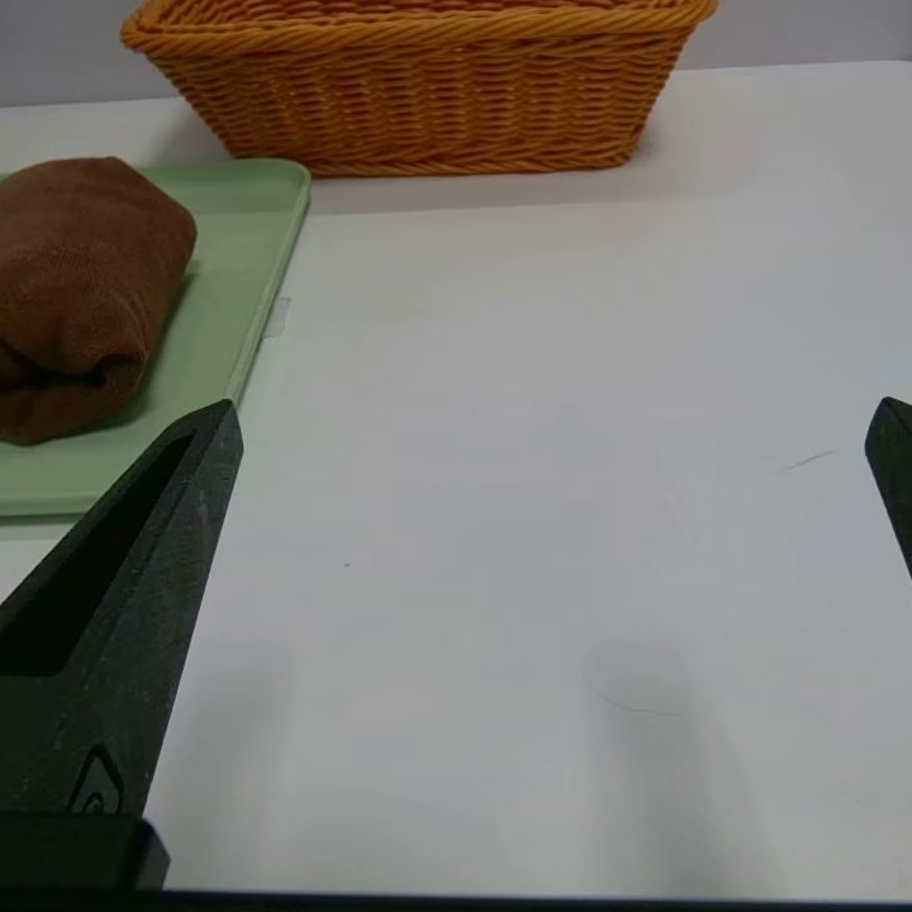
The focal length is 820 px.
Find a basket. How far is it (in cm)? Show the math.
Pixel: (357, 86)
Edge pixels: (177, 88), (661, 88)
Apparent size = 661 − 177 = 484 px
Real size ≈ 24.5 cm
Depth = focal length × real size ÷ apparent size = 820 × 24.5 ÷ 484 = 41.5 cm
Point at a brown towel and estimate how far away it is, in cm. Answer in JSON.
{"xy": [37, 324], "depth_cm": 27.1}
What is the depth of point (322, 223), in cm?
42.4
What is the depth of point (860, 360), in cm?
31.4
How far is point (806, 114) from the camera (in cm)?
50.8
